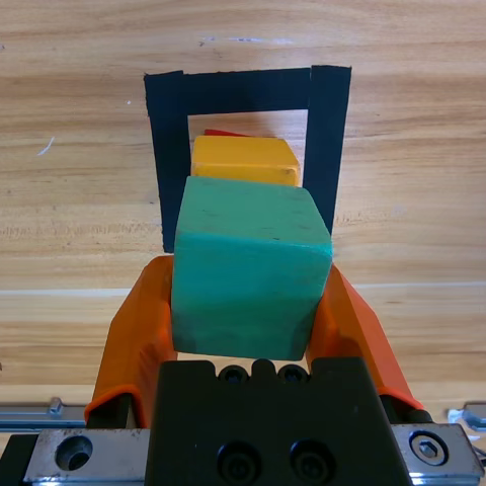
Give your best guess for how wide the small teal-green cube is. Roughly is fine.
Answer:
The real-world width of the small teal-green cube is close to 0.04 metres.
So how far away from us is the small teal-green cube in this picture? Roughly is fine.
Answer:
The small teal-green cube appears at a camera distance of 0.11 metres.
